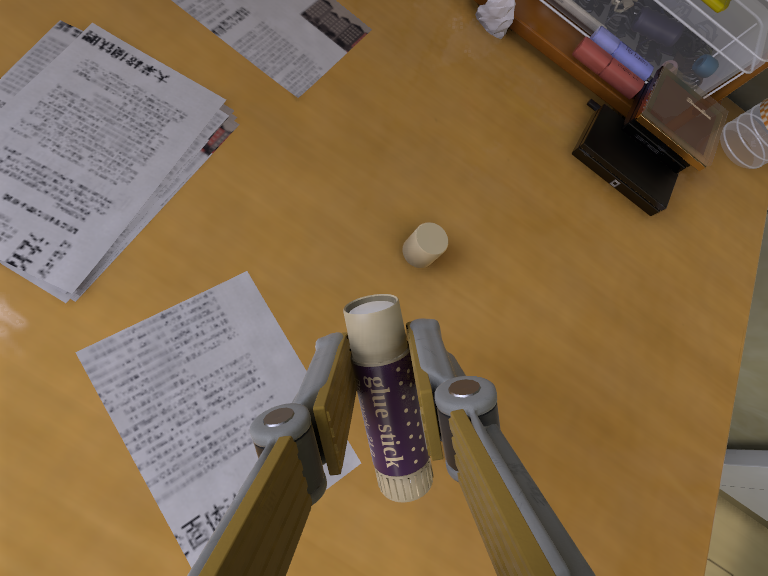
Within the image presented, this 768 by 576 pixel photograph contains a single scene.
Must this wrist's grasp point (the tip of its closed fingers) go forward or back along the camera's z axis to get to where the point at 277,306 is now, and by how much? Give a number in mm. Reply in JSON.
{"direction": "forward", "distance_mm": 118}

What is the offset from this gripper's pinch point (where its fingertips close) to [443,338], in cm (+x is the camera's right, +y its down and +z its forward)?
(4.3, 0.4, 14.8)

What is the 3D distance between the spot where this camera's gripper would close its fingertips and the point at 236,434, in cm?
13.3

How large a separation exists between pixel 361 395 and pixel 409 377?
0.021m

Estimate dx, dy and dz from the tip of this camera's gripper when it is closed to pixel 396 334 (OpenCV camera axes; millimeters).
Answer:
(6, -15, 0)

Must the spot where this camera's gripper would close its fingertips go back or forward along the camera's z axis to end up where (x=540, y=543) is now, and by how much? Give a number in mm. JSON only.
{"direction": "back", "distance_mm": 96}

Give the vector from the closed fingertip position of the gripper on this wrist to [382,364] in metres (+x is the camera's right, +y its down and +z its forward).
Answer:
(0.000, -0.003, -0.001)

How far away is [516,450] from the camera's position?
30.9cm

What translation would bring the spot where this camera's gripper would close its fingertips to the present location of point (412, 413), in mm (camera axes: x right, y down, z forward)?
(12, 18, 9)

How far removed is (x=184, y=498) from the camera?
0.241 m

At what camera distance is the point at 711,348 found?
1.295 ft

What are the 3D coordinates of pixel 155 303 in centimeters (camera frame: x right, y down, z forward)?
(-13.6, 0.9, 26.6)

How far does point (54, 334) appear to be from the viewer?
0.805ft

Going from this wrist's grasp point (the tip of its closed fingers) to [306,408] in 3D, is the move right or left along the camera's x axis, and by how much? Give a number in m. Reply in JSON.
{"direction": "left", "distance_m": 0.021}

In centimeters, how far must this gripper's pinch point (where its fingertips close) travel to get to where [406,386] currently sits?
1.3

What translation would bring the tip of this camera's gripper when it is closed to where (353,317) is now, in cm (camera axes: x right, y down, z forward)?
(-1.0, -2.1, -0.3)

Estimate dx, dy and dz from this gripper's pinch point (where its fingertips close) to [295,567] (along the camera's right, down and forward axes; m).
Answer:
(-0.048, 0.123, 0.078)

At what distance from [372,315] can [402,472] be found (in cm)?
6.9

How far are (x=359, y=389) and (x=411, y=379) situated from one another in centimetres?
2.1

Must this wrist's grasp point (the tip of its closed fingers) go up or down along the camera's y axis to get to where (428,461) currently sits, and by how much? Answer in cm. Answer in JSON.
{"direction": "down", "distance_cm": 4.3}
